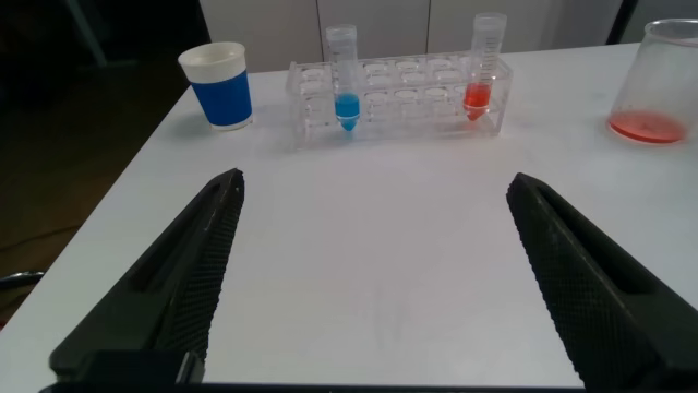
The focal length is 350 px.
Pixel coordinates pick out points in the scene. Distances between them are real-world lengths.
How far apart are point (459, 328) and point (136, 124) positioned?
2.333 metres

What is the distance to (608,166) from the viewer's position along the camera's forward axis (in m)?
0.351

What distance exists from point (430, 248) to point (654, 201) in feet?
0.693

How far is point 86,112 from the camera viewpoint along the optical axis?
7.414ft

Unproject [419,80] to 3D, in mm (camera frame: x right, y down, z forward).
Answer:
(85, -126, 387)

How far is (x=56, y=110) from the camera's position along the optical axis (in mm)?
2323

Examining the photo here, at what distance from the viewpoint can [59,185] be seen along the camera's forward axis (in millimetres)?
1703

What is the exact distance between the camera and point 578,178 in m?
0.341

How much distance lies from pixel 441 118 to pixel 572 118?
0.162 metres

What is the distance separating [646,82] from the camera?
0.349 meters

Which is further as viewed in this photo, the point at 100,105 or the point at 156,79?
the point at 156,79

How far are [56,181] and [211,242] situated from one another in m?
2.147

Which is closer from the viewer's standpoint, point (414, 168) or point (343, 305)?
point (343, 305)

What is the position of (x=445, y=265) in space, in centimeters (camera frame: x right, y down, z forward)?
(8.0, 5.5, 27.5)

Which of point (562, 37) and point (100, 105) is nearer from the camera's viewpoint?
point (562, 37)

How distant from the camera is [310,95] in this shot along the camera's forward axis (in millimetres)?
388

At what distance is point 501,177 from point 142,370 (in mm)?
352

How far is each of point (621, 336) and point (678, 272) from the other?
0.883ft

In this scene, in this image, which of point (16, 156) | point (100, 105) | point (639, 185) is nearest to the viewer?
point (639, 185)

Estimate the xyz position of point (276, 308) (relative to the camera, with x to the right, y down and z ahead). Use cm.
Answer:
(-4.8, 8.3, 25.8)

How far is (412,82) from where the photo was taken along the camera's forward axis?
1.272 feet

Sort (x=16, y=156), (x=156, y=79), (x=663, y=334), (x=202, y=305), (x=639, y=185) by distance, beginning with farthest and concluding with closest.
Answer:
(x=156, y=79), (x=16, y=156), (x=639, y=185), (x=202, y=305), (x=663, y=334)

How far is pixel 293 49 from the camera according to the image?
1.288m
